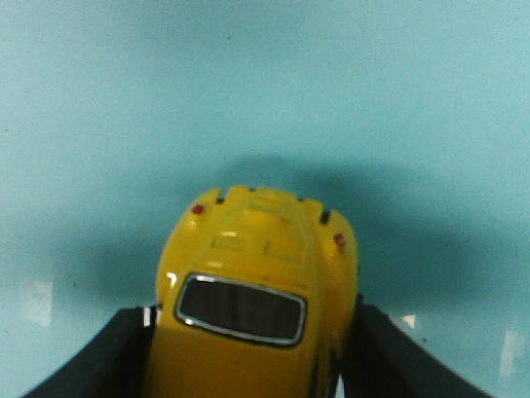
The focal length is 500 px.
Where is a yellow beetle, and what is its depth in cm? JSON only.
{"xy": [259, 267], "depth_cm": 10.3}
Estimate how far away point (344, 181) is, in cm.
15.7
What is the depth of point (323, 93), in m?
0.155
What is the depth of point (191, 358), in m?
0.099
